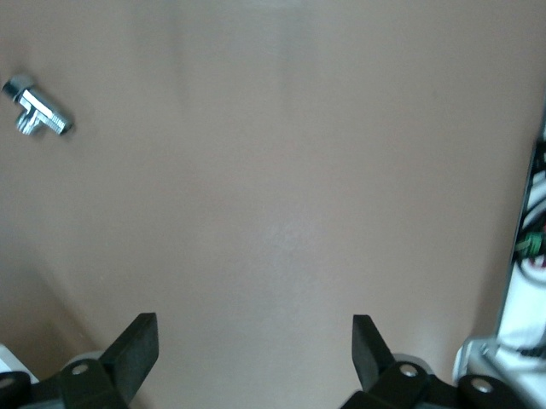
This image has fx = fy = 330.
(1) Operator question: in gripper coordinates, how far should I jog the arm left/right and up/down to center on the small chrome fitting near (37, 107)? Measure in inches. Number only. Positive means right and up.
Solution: [-8.4, 5.6]
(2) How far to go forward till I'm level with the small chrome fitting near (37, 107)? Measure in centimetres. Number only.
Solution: 15.4
